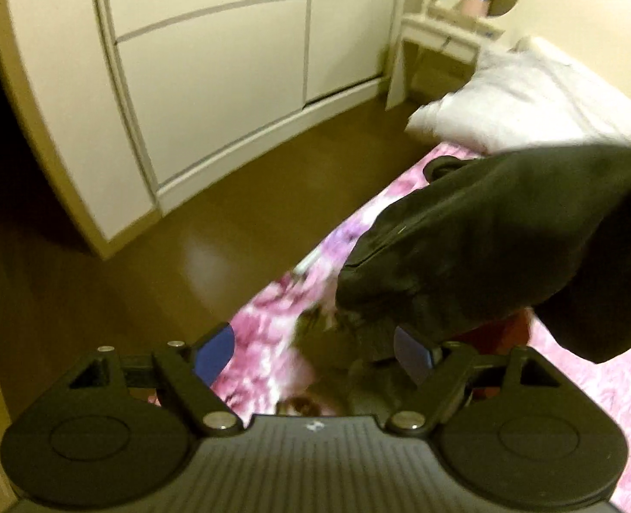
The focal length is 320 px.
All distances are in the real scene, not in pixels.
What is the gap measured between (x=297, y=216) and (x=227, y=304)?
0.48 metres

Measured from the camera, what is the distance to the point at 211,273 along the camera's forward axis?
115.5 centimetres

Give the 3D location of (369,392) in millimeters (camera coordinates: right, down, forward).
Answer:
(68, 172, 378)

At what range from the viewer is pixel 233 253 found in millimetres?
1216

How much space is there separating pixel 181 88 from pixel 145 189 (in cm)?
41.4

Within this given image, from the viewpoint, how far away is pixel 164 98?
0.95 m

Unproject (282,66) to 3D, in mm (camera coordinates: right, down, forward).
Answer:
(-150, -857, 1278)

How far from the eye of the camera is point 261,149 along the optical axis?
152.5 cm

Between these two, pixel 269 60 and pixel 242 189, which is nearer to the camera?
pixel 269 60

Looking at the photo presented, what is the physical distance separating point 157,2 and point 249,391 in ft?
3.54

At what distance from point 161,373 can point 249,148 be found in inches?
59.32

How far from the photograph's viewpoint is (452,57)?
1395mm

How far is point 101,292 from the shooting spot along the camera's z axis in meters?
1.05

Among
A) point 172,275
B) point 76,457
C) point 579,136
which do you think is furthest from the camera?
point 172,275

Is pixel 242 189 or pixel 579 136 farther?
pixel 242 189

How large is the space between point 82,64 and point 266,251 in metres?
0.95

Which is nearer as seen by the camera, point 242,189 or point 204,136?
point 204,136

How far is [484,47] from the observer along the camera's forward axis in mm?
1190

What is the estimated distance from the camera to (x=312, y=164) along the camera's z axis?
1553 millimetres

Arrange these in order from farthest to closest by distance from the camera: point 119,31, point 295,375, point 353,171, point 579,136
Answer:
1. point 353,171
2. point 579,136
3. point 119,31
4. point 295,375

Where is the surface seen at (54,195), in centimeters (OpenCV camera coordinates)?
(-141.0, -32.4, 130.1)

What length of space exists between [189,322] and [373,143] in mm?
1321

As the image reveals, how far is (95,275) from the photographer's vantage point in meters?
1.09
